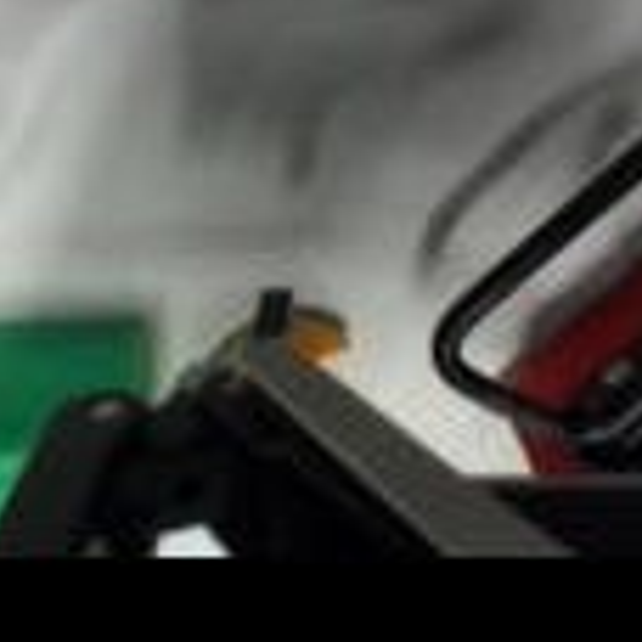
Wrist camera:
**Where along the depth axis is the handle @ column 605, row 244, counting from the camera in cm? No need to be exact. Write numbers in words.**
Twenty-two centimetres

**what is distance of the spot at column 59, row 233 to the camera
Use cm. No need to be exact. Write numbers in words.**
Twenty centimetres

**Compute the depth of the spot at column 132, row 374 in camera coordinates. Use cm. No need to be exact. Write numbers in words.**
Twenty centimetres

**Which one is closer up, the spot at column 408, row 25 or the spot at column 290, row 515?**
The spot at column 290, row 515

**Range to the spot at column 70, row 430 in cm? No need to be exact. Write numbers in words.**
Ten centimetres

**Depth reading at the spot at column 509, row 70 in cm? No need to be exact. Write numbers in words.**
Nineteen centimetres

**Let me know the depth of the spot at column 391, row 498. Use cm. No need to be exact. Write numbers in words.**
Eight centimetres

